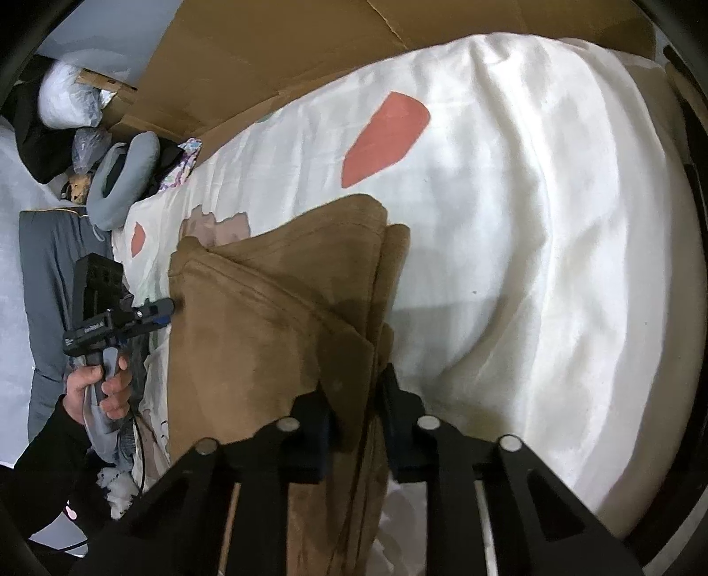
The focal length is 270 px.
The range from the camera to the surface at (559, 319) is 8.5 cm.
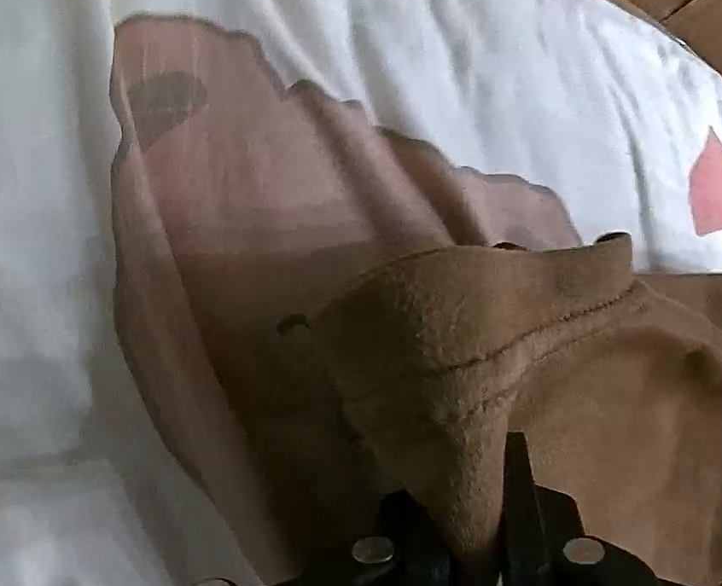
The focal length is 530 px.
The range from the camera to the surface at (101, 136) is 13.8 cm.
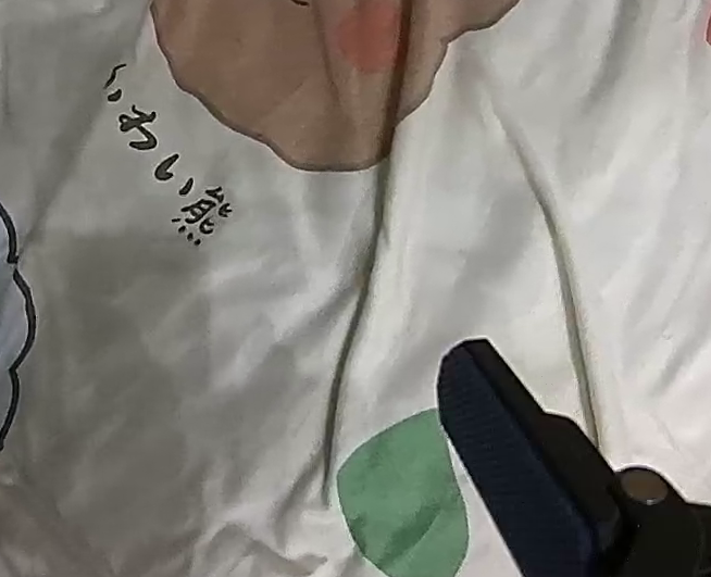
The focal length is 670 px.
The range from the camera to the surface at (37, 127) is 29.4 cm.
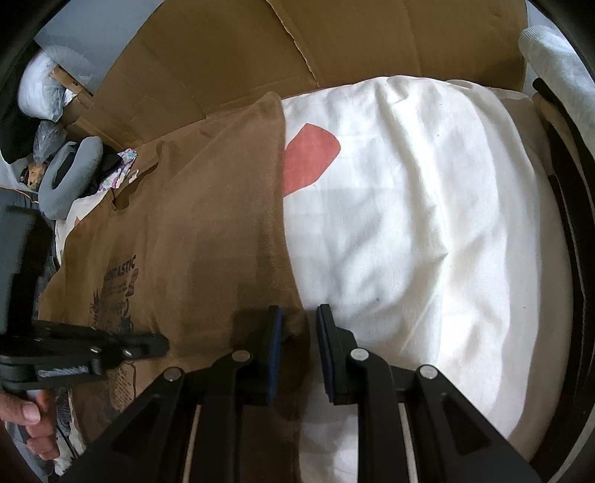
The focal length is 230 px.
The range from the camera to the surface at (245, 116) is 20.8 cm.
